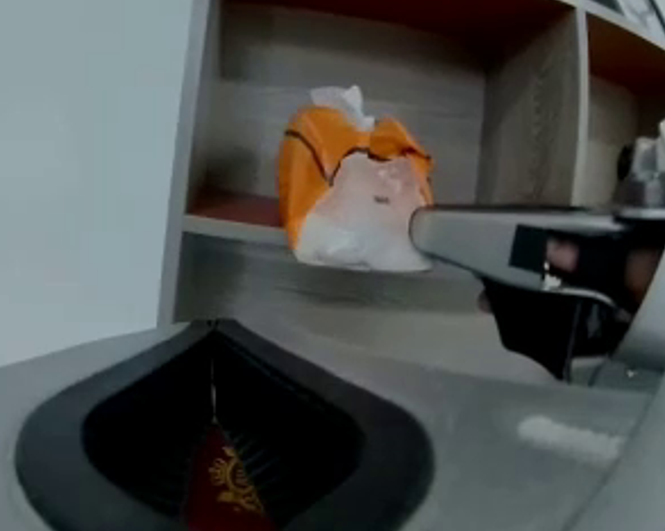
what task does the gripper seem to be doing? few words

Picking or placing an orange-and-white pack

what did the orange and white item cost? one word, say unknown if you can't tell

Unknown

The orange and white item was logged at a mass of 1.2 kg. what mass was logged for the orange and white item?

Its logged mass is 1.2 kg.

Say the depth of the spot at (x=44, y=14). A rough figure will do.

8in or so.

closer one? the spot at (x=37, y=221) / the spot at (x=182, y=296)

That's the spot at (x=182, y=296).

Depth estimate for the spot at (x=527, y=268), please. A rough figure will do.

Roughly 6in from the viewpoint.

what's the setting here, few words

Grey wood-grain shelving unit with compartments

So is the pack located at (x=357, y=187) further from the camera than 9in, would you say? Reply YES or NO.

NO.

